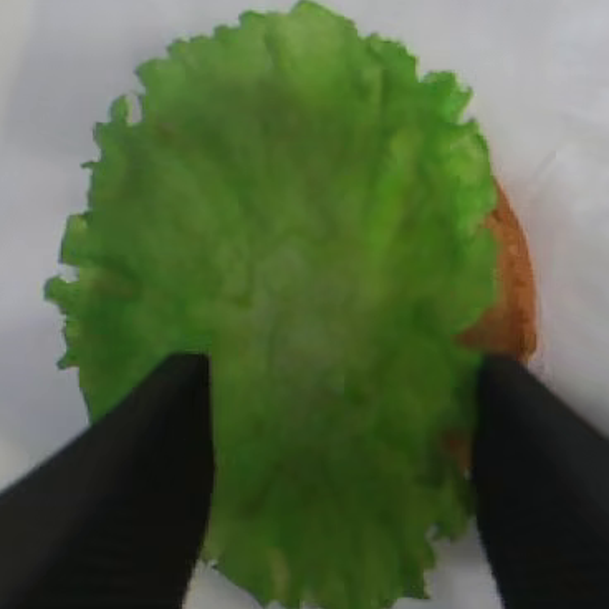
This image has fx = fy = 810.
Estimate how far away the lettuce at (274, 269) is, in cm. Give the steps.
Actual size ~ 11.2 cm
Opposite edges: (233, 582), (310, 2)
Size in pixels = sqrt((310 - 233)**2 + (582 - 2)**2) = 585 px
Depth = focal length * actual size / size in pixels = 810 * 11.2 / 585 = 15.5 cm
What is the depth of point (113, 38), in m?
0.197
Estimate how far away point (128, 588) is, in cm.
8.2
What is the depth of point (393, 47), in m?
0.147
